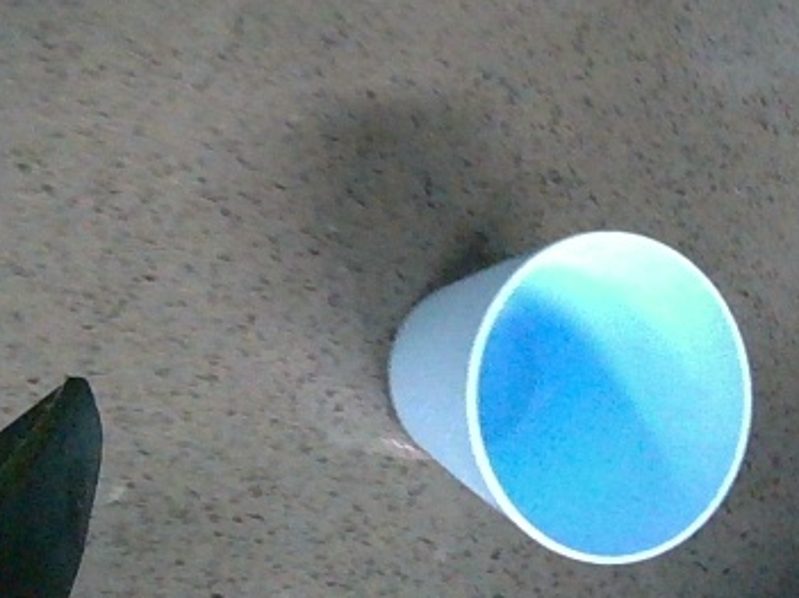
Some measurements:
Input: Sideways move to line up with the cup at column 572, row 378, please. Report lengths in inches.
Output: 2.0 inches to the right.
Input: how far is the cup at column 572, row 378 in front of gripper along the direction its pointing
Report lengths in inches.
Output: 5.2 inches.
